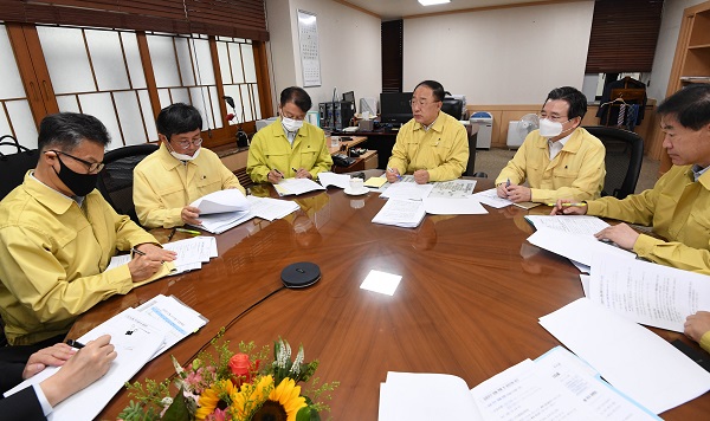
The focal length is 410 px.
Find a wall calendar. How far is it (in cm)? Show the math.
Pixel: (309, 49)
Edge pixels: (304, 11), (312, 85)
Apparent size = √((312 − 304)² + (85 − 11)²) = 74 px
True size ≈ 61.8 cm
Distance from the camera = focal length × true size ÷ apparent size = 410 × 61.8 ÷ 74 = 342.4 cm
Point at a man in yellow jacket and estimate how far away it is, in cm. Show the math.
Pixel: (178, 172)
Edge pixels: (163, 227), (194, 108)
Apparent size = √((194 − 163)² + (227 − 108)²) = 123 px
True size ≈ 46.6 cm
Distance from the camera = focal length × true size ÷ apparent size = 410 × 46.6 ÷ 123 = 155.3 cm
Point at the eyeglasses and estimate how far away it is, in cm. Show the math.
Pixel: (86, 163)
Edge pixels: (50, 150), (102, 168)
Apparent size = √((102 − 50)² + (168 − 150)²) = 55 px
True size ≈ 15.2 cm
Distance from the camera = focal length × true size ÷ apparent size = 410 × 15.2 ÷ 55 = 113.3 cm
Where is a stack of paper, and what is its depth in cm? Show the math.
Pixel: (245, 215)
Edge pixels: (198, 226), (297, 203)
Apparent size = √((297 − 198)² + (226 − 203)²) = 102 px
True size ≈ 37.8 cm
Distance from the camera = focal length × true size ÷ apparent size = 410 × 37.8 ÷ 102 = 151.9 cm
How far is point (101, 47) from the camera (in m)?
2.172
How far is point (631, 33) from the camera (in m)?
4.523
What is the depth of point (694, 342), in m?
0.869
